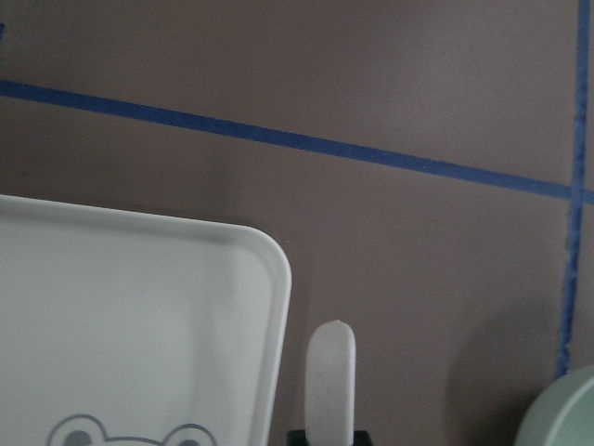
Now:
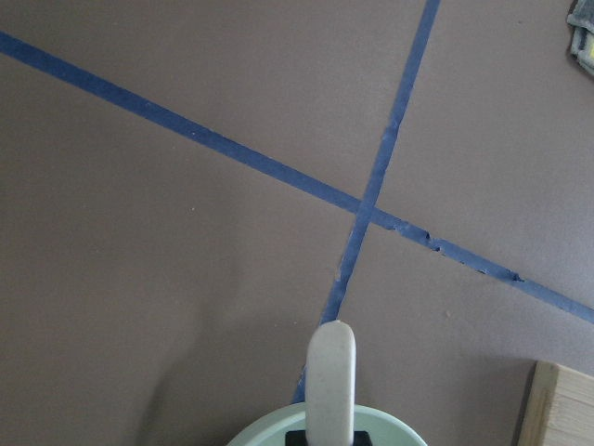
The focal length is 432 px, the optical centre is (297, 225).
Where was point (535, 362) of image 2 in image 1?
out of view
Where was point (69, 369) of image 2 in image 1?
[439, 366]
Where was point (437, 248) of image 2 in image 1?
out of view
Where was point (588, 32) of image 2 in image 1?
out of view
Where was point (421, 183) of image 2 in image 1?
out of view
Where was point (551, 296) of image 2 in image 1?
out of view
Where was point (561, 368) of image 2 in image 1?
out of view
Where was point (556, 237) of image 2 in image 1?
out of view
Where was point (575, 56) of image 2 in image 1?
out of view
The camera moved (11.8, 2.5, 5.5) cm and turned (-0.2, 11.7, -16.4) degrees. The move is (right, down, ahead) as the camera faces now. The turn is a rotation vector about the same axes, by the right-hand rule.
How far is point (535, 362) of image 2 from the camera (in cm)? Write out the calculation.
Same point in image 1: out of view, so can't triangulate
Estimated depth ≈ 31.0 cm
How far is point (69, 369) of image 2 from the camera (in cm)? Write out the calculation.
Same point in image 1: (439, 366)
Lens distortion: small
Without the rotation = (439, 366) rotated by (0.2, -11.7, 16.4) degrees = (304, 380)
Parallax in x = 304 − 69 = 235 px
Pixels from centre = 304 − 297 = 7 px
Depth = (focal length × move right − pixels from centre × move ahead) / parallax = (432 × 11.8 − 7 × 5.5) / 235 = (5097.6 − 38.5) / 235 = 5059.1 / 235 = 21.5 cm
